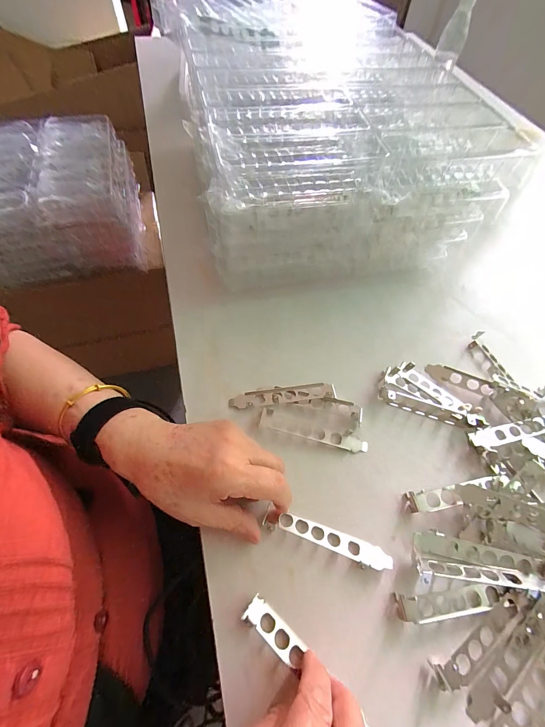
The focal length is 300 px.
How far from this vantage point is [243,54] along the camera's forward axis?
475 millimetres

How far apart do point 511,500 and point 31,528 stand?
38.4 centimetres

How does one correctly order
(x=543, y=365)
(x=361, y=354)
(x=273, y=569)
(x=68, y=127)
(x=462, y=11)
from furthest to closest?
(x=68, y=127)
(x=462, y=11)
(x=543, y=365)
(x=361, y=354)
(x=273, y=569)

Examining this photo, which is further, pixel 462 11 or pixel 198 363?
pixel 462 11

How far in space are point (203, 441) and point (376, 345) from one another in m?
0.258

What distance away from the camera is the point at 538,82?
1.005 metres

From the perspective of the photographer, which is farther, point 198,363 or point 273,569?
point 198,363

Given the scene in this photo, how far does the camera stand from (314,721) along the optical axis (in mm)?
168

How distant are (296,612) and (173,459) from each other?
0.169 metres

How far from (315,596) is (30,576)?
0.212 metres

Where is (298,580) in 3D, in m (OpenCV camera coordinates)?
(0.024, 0.194, 0.259)

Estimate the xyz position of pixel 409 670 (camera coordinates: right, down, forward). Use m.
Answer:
(0.110, 0.245, 0.226)

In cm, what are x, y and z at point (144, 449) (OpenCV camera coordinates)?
(-10.4, 7.1, 24.2)

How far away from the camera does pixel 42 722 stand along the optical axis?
0.154m

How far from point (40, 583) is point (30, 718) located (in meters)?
0.059

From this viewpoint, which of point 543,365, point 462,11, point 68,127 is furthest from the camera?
point 68,127

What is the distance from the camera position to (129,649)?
0.268 meters

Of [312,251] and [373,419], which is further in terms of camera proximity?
[312,251]

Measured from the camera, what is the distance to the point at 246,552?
0.872ft

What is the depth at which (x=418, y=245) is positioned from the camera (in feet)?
1.348

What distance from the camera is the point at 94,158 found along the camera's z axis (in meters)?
0.702

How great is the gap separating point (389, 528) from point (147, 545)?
254 millimetres

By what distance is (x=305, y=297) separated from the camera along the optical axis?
42.9cm
